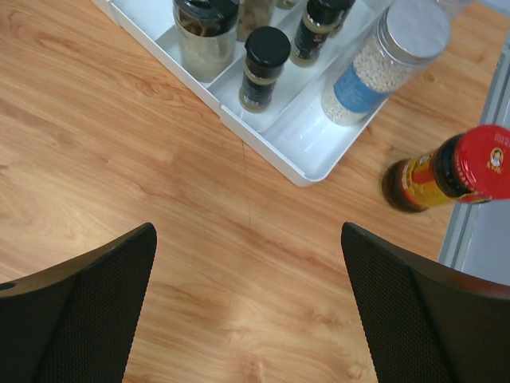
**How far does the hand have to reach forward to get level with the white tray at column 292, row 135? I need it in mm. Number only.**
215

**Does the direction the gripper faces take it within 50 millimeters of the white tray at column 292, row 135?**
No

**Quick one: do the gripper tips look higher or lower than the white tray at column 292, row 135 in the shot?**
Lower

